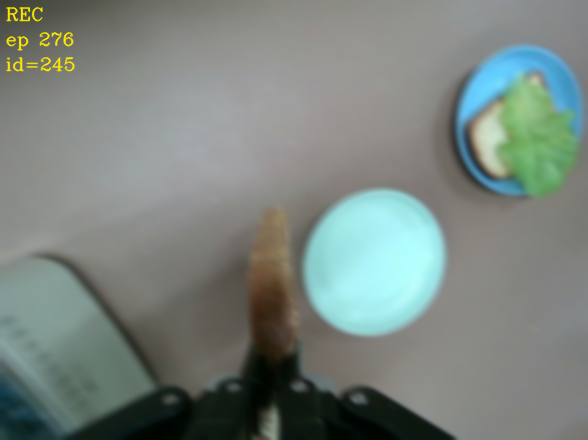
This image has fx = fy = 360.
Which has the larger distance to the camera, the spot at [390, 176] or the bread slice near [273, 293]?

The spot at [390, 176].

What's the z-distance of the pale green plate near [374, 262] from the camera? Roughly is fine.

About 0.50 meters.

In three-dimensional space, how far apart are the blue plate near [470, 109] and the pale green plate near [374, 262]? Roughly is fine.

About 0.25 meters.

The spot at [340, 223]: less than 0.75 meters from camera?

Yep.

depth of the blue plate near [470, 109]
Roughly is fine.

About 0.49 meters.

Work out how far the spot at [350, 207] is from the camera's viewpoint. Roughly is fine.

About 0.47 meters.

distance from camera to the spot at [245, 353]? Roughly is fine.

About 0.48 meters.

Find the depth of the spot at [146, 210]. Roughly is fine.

About 0.43 meters.

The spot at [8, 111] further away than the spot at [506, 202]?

Nope.

